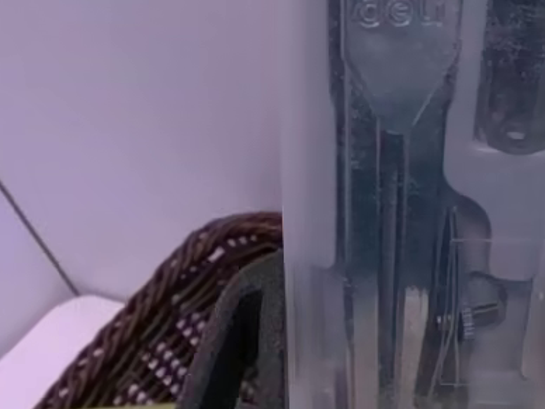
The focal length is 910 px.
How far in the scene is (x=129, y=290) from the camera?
0.62m

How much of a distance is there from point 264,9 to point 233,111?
0.07 meters

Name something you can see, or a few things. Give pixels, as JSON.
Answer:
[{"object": "clear compass case", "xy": [440, 165]}]

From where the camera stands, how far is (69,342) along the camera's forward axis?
61.9 cm

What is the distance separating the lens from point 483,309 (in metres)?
0.10

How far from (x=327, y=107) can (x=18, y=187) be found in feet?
1.75

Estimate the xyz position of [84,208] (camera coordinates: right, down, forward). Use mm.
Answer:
(-114, 4, 576)

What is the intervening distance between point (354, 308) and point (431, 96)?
27mm

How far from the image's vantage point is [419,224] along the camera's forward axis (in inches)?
4.05

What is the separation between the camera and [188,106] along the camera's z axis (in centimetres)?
43.3

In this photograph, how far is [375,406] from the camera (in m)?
0.11

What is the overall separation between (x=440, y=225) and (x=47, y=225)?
547 mm

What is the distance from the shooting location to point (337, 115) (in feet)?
0.33

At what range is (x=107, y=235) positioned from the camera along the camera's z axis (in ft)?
1.91

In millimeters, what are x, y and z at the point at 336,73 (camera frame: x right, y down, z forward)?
(7, -14, 99)
